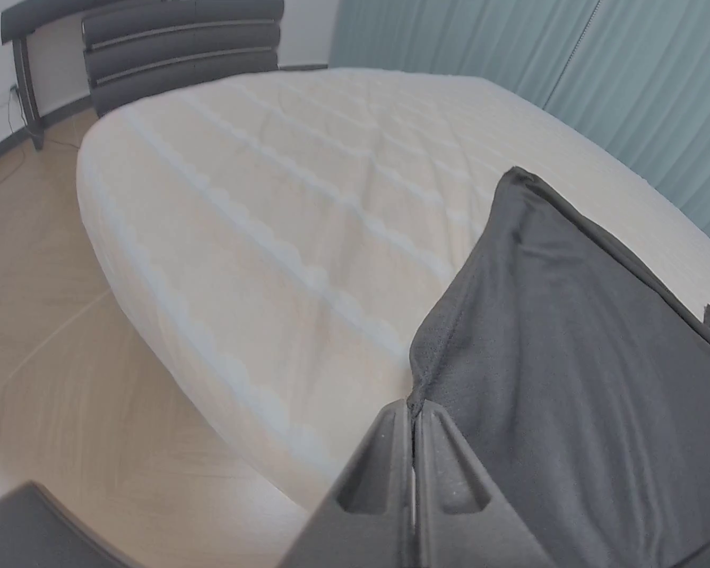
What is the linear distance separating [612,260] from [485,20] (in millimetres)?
1648

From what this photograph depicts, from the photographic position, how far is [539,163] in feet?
1.307

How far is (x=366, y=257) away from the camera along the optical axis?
20.0 cm

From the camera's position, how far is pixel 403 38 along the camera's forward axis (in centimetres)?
136.6

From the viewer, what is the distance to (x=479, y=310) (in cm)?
17.0

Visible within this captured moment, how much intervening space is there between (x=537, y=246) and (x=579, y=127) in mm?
1498

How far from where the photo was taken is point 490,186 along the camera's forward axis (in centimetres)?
29.8

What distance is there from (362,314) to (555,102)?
5.469 feet

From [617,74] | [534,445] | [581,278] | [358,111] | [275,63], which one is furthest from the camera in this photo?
[275,63]

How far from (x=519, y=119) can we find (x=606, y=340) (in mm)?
713

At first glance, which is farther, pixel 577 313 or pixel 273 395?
pixel 577 313

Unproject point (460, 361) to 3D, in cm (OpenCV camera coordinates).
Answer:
(5.9, 4.6, 14.7)

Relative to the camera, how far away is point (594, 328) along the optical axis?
0.176 metres

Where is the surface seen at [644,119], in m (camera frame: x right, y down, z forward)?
(1.404, -0.832, 0.732)

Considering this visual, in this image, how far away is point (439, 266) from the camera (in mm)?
205

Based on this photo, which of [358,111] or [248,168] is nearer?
[248,168]

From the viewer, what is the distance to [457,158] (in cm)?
32.5

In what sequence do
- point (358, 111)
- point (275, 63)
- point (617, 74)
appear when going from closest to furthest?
1. point (358, 111)
2. point (617, 74)
3. point (275, 63)

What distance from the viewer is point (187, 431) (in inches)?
18.17

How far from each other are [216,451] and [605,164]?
1273mm

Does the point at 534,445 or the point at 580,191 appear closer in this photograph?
the point at 534,445

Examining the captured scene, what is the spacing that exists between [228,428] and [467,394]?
142 mm

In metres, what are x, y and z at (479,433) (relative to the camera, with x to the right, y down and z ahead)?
(0.062, 0.080, 0.124)
